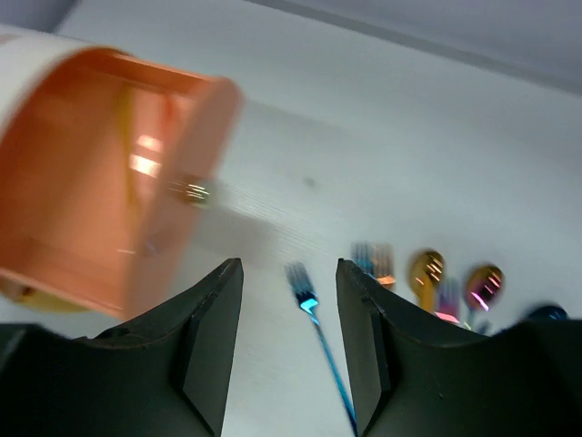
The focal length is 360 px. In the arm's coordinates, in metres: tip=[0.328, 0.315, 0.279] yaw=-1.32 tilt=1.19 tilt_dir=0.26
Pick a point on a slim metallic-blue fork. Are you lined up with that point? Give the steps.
Slim metallic-blue fork: at (305, 297)
Going straight down, the gripper lands at: (302, 313)
Offset right in the image ≈ 0.004 m
Offset up in the image ≈ 0.019 m
Image right, in the arm's axes = (cos(yaw), sin(yaw)) = (cos(-1.32), sin(-1.32)) = (0.248, -0.969)
Image up, in the arm's axes = (-sin(yaw), cos(yaw)) = (0.969, 0.248)
Move = offset right * image right + offset up * image up = 0.004 * (0.248, -0.969) + 0.019 * (0.969, 0.248) = (0.019, 0.001) m
Goal = tip + move = (0.328, 0.315) + (0.019, 0.001) = (0.347, 0.316) m
Length of the move = sqrt(0.019^2 + 0.001^2) = 0.019 m
Lined up (within 0.02 m)? 0.019 < 0.02, so yes
